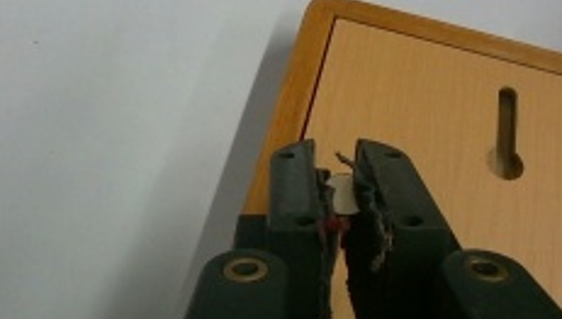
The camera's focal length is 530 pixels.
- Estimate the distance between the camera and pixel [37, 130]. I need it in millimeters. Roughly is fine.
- roughly 143 millimeters
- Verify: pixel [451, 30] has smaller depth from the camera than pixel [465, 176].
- no
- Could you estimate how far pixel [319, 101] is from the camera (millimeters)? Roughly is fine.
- roughly 142 millimeters
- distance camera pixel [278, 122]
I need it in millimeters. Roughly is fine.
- roughly 132 millimeters
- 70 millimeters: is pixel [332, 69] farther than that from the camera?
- yes
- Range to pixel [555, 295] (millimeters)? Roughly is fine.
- roughly 116 millimeters
